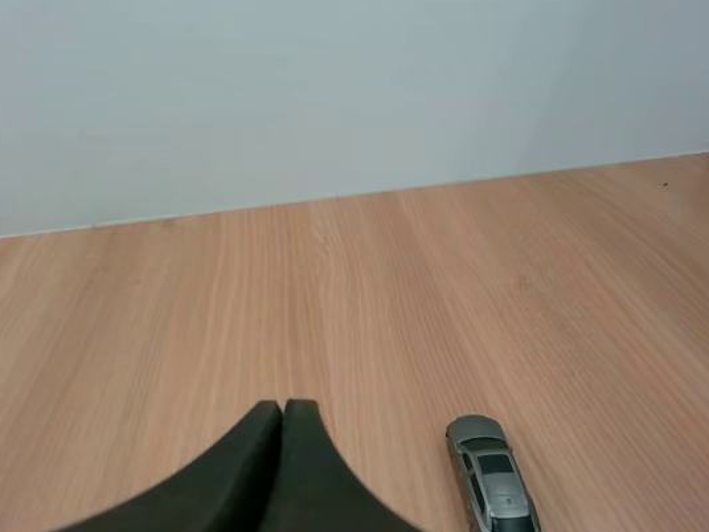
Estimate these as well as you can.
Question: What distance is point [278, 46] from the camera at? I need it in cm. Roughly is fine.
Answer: It's 41 cm away.

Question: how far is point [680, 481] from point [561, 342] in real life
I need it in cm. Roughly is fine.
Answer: Just about 10 cm.

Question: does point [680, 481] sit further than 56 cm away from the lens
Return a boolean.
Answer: False

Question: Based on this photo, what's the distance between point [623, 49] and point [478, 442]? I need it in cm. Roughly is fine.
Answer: Roughly 39 cm.

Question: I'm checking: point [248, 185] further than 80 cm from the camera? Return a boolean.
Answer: False

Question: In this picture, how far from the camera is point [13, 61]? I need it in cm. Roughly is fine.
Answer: Somewhere near 39 cm.

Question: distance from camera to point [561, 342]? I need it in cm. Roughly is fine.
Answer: Its depth is about 31 cm.

